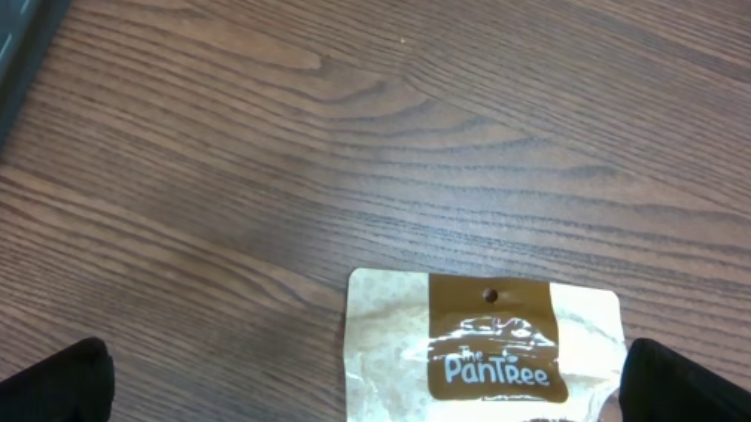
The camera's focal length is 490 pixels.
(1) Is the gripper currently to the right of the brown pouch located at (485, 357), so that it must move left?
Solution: No.
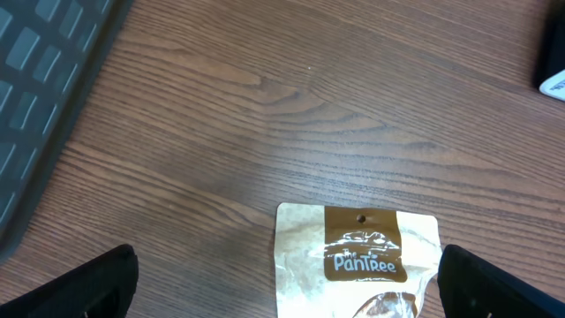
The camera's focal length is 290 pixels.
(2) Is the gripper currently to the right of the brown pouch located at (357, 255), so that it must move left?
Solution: No.
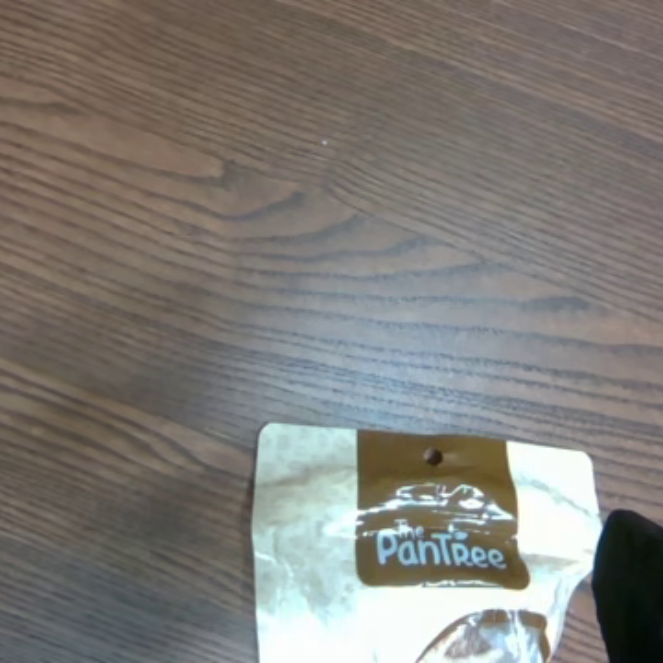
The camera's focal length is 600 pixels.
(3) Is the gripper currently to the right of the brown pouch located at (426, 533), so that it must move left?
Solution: No.
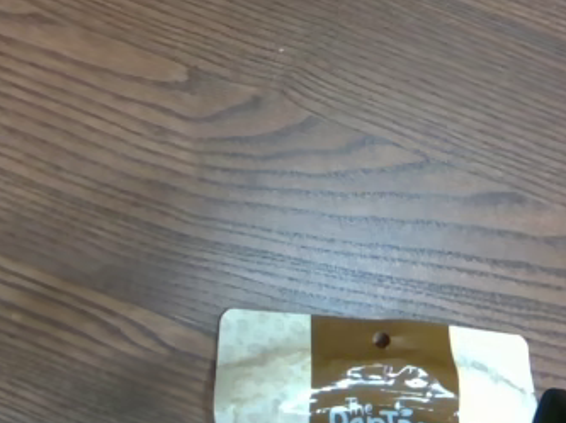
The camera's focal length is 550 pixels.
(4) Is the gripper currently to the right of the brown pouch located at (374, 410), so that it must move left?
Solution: No.
